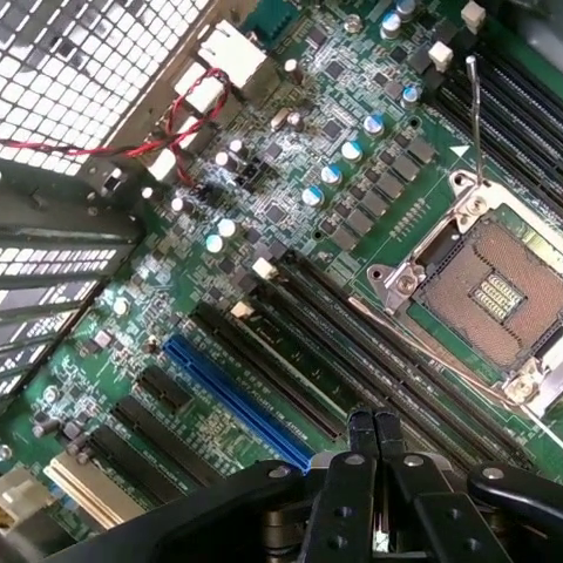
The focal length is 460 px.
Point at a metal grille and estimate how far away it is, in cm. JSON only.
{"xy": [69, 70], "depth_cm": 14.1}
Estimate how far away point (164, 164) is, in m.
0.201
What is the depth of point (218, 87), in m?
0.185
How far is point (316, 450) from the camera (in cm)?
22.0
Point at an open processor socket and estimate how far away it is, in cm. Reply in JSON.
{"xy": [497, 287], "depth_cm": 20.7}
